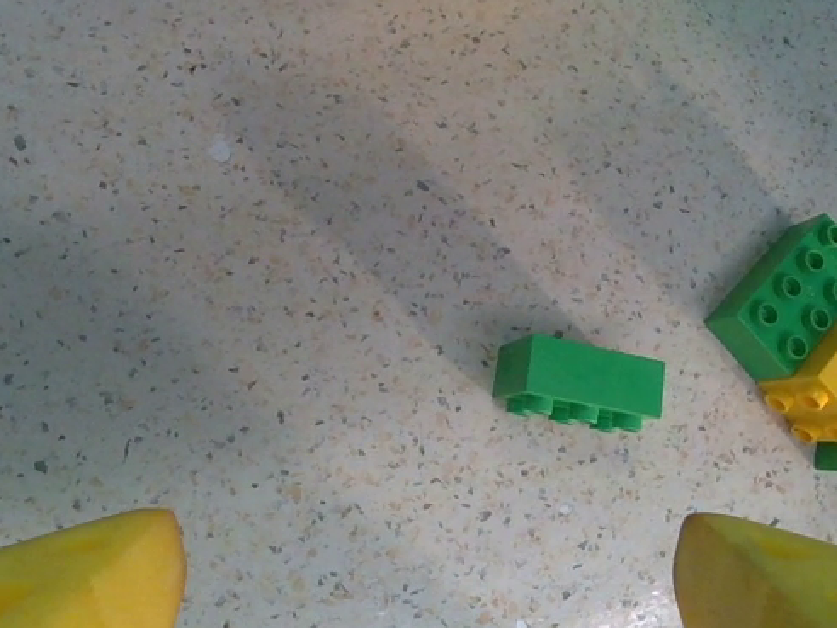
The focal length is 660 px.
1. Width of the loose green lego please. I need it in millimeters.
26 mm
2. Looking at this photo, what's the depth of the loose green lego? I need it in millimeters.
211 mm
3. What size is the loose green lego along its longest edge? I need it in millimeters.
56 mm
